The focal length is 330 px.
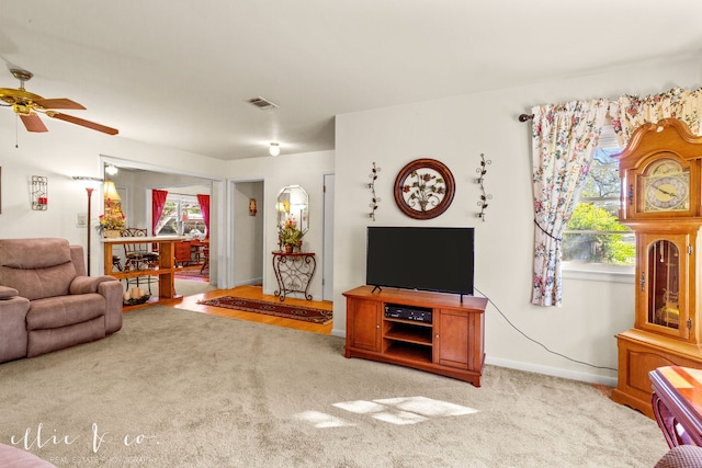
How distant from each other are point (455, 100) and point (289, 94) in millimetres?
1569

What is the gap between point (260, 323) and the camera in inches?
160

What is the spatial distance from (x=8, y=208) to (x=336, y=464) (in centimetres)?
438

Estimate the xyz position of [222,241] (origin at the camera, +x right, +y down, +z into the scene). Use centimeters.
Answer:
(-244, 15, 622)

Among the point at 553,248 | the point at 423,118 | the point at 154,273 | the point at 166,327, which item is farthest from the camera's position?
the point at 154,273

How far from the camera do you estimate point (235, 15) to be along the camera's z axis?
1.94m

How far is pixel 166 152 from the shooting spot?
5.14m

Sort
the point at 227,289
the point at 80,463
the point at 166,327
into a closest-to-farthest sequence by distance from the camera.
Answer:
1. the point at 80,463
2. the point at 166,327
3. the point at 227,289

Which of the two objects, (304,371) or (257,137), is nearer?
(304,371)

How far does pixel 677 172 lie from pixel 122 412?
12.7 feet

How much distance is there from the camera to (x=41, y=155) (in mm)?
3814

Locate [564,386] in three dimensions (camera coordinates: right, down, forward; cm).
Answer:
(165, 118, 253)

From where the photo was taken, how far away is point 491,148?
9.65 ft

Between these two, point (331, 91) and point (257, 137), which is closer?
point (331, 91)

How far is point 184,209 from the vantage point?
975cm

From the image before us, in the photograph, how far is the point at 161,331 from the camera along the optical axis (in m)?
3.71

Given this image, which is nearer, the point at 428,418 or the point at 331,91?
the point at 428,418

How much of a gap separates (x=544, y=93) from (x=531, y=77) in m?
0.21

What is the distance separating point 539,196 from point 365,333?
189cm

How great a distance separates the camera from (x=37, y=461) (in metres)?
1.02

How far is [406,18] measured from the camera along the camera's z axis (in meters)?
1.97

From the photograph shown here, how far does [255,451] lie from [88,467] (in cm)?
79

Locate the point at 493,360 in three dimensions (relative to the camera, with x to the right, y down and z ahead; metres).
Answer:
(1.28, 1.14, 2.96)
